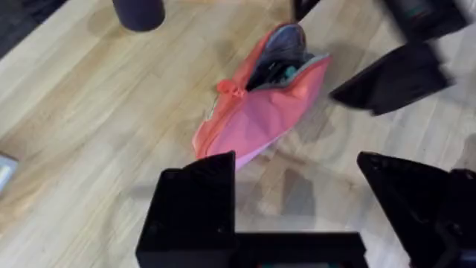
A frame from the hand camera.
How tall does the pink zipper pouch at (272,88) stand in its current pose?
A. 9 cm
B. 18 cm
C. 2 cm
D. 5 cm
A
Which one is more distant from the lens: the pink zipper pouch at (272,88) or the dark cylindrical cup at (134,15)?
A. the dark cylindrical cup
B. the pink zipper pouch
A
